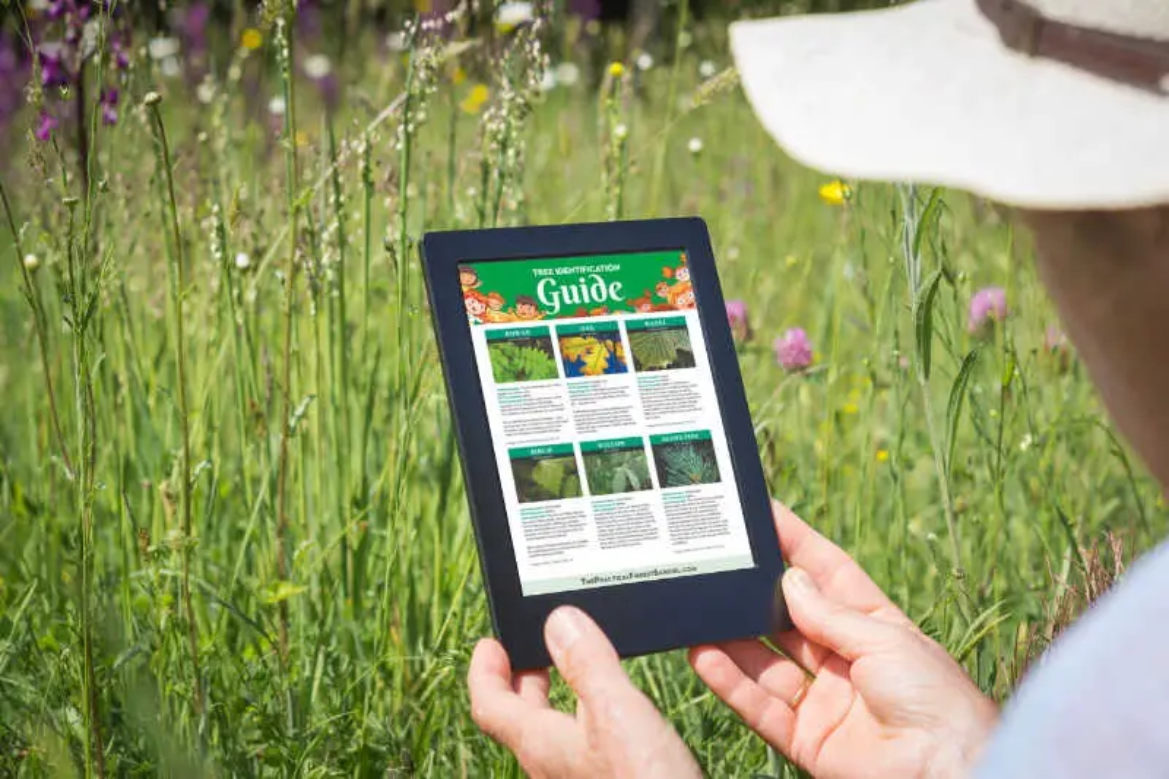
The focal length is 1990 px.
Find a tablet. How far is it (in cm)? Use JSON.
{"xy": [602, 433], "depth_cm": 73.2}
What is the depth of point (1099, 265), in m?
0.527
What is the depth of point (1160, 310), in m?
0.521
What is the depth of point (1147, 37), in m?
0.513
